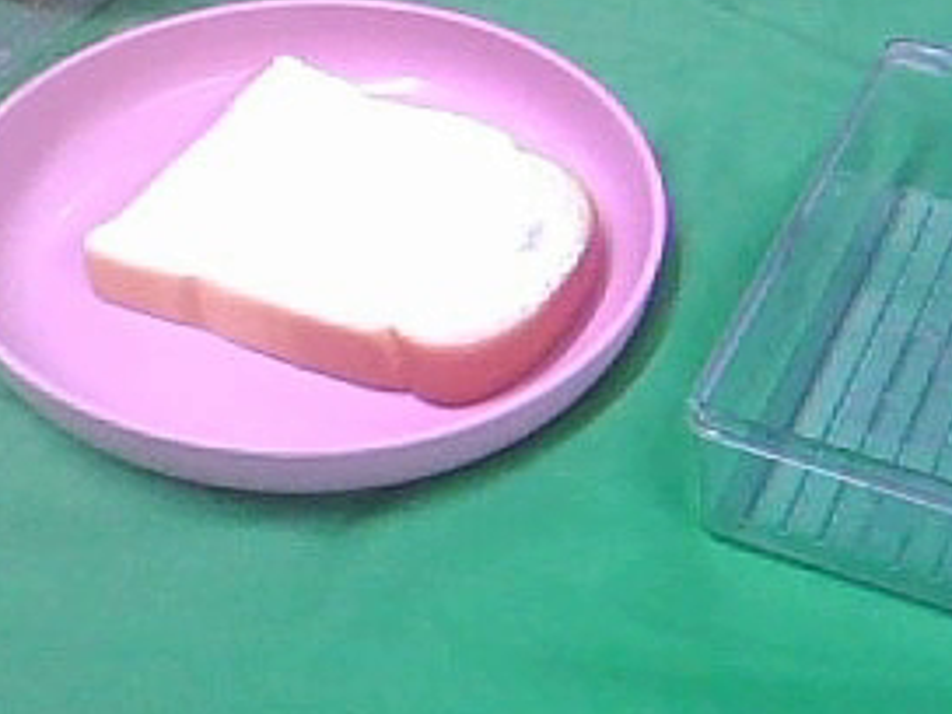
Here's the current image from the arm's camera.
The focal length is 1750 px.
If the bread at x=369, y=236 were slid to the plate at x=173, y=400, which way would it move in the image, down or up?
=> Down.
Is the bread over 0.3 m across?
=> No.
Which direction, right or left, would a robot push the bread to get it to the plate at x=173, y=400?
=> Left.
